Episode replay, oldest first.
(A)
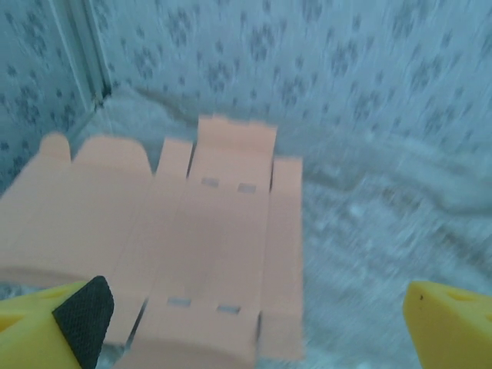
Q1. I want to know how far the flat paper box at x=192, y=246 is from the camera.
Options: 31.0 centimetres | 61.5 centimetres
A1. 31.0 centimetres

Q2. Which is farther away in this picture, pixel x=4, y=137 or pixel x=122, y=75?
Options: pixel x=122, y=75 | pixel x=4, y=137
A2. pixel x=122, y=75

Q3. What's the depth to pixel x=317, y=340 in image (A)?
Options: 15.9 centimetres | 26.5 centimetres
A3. 26.5 centimetres

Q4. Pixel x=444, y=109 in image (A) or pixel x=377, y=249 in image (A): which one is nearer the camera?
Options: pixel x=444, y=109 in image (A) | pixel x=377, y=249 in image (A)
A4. pixel x=377, y=249 in image (A)

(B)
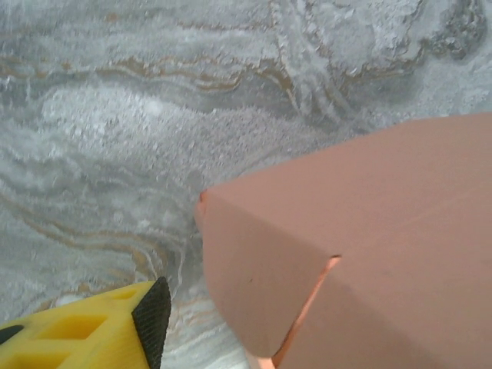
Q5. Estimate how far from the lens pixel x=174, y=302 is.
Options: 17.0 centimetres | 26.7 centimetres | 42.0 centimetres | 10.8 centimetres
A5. 17.0 centimetres

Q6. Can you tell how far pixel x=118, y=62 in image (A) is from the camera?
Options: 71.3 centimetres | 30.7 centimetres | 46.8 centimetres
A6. 46.8 centimetres

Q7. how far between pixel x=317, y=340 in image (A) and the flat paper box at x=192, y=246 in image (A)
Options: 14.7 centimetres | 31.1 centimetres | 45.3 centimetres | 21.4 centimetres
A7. 14.7 centimetres

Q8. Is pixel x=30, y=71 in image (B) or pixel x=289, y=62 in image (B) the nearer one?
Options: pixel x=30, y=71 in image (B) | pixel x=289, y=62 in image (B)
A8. pixel x=30, y=71 in image (B)

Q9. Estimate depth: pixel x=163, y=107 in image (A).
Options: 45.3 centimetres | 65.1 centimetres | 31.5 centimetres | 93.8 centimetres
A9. 45.3 centimetres

